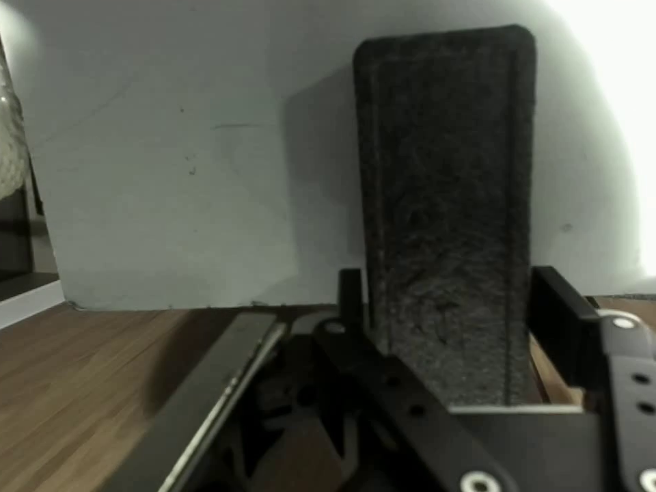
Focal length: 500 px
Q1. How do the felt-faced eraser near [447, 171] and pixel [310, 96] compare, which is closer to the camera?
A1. the felt-faced eraser near [447, 171]

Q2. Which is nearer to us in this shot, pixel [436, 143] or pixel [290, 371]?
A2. pixel [290, 371]

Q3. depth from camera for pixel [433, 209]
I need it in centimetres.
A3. 15.1 centimeters

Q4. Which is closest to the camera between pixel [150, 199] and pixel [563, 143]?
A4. pixel [563, 143]

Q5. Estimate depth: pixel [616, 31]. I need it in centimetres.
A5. 14.9 centimeters

